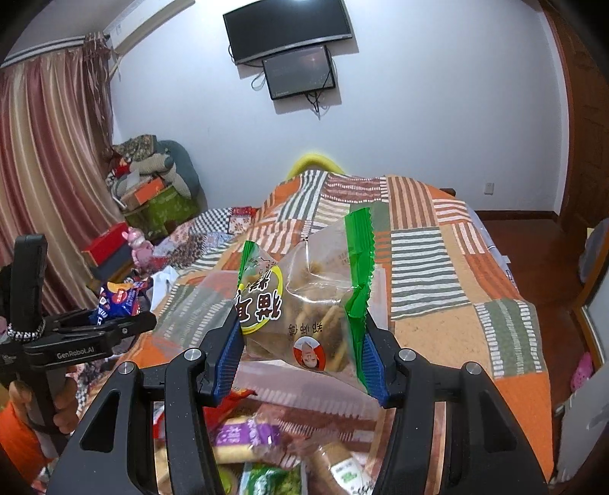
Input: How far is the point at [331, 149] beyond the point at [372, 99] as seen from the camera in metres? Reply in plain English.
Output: The range offset of the point at [331, 149] beyond the point at [372, 99] is 0.26 m.
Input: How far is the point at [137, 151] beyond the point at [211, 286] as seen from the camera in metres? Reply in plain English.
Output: The range offset of the point at [137, 151] beyond the point at [211, 286] is 1.04 m.
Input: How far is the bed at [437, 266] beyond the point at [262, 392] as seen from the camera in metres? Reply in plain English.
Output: The range offset of the bed at [437, 266] beyond the point at [262, 392] is 0.17 m.
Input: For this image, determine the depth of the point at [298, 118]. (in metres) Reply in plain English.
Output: The camera is separated from the point at [298, 118] by 1.30 m.
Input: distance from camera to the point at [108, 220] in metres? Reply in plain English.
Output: The depth of the point at [108, 220] is 1.37 m.
